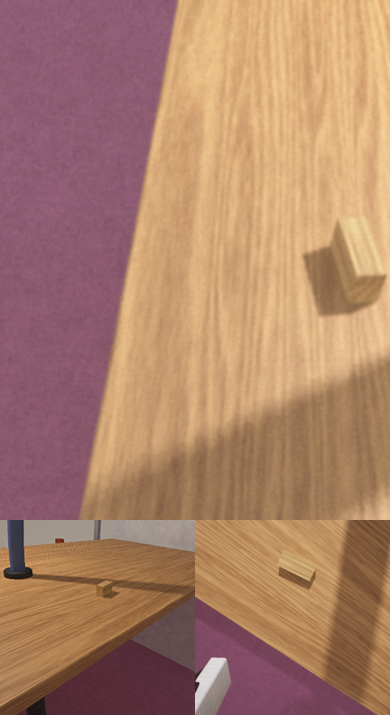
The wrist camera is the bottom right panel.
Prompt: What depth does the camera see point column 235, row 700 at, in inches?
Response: About 67.8 in

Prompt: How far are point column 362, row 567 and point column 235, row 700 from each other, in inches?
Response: About 65.8 in

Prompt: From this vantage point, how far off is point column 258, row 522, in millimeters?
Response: About 318 mm

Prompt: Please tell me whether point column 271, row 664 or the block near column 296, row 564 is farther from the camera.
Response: Point column 271, row 664

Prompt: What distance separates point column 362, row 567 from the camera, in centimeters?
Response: About 33.0 cm

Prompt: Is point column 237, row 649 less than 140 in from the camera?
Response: Yep

